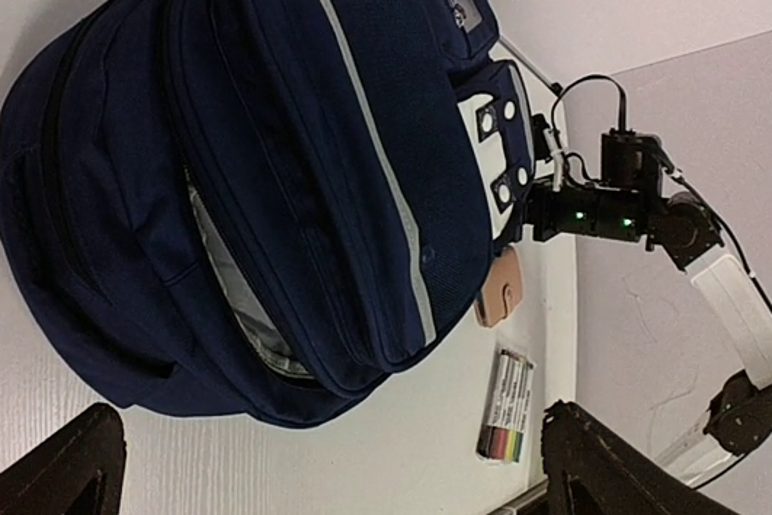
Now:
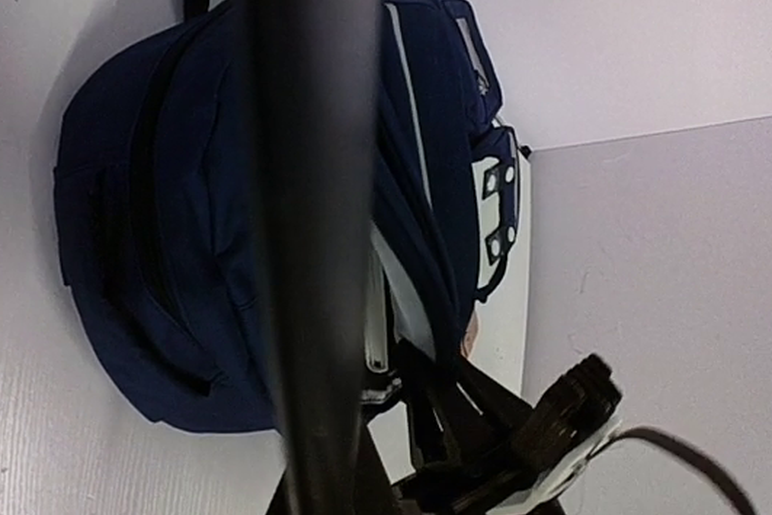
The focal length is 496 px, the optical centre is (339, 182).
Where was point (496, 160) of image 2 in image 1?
[489, 97]
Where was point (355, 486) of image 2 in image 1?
on the gripper
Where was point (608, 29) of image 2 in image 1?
out of view
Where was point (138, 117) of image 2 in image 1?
[48, 98]
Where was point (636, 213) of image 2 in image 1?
[679, 140]
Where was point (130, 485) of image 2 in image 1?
hidden
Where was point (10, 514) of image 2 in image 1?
out of view
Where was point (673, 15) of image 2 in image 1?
out of view
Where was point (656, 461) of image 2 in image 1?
hidden
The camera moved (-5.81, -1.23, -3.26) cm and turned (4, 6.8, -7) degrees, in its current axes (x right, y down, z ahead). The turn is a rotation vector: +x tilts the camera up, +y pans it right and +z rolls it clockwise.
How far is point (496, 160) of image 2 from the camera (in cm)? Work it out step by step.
Match in image 1: (489, 97)
Lens distortion: small
Without the rotation = (489, 97) rotated by (-4, -6.8, 7) degrees = (433, 149)
Parallax in x = 433 - 496 = -63 px
Pixels from centre = 433 - 339 = 94 px
Depth = (focal length * move right - pixels from centre * move ahead) / parallax = (496 * (-5.81) - 94 * (-3.26)) / (-63) = (-2881.76 - (-306.44)) / (-63) = -2575.32 / (-63) = 40.9 cm
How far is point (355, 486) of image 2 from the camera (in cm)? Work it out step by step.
Match in image 1: it moves with the camera, so can't triangulate
Depth ~ 6.7 cm
